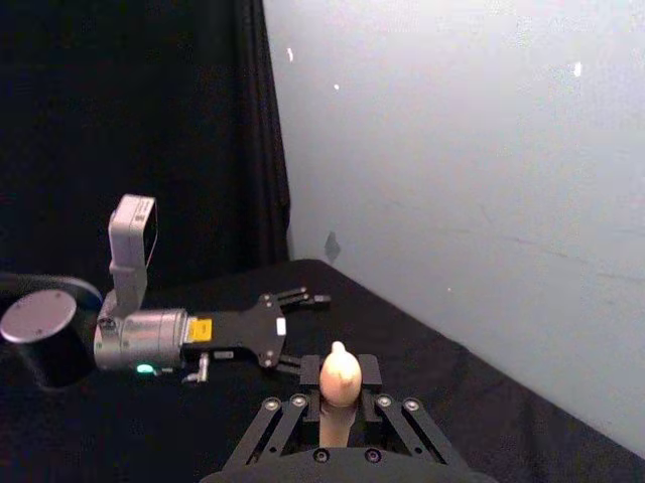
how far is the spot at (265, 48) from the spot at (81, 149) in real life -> Estimated: 46.5 centimetres.
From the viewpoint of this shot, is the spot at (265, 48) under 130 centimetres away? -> Yes
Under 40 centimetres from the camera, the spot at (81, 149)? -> No
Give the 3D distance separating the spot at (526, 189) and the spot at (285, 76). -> Straight line: 63.3 centimetres.
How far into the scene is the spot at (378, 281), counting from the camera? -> Depth: 73.3 centimetres.
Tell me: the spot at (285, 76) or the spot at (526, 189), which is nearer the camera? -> The spot at (526, 189) is closer to the camera.
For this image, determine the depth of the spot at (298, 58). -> 82.4 centimetres from the camera.
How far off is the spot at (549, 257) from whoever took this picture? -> Its depth is about 42.8 centimetres.
